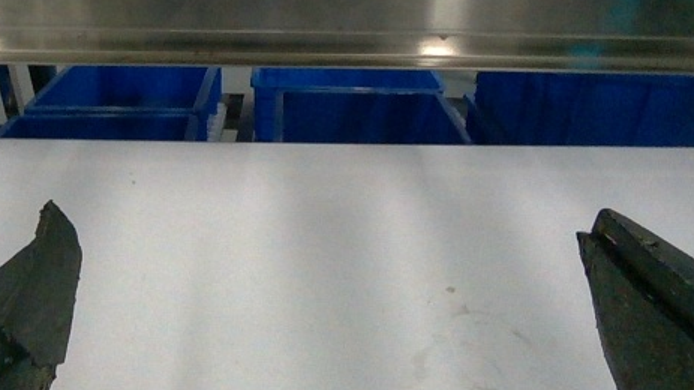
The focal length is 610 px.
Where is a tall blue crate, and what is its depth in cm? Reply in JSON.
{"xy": [303, 105], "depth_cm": 125.1}
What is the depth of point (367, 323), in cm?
40.3
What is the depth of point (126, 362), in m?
0.38
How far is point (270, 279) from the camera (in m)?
0.44
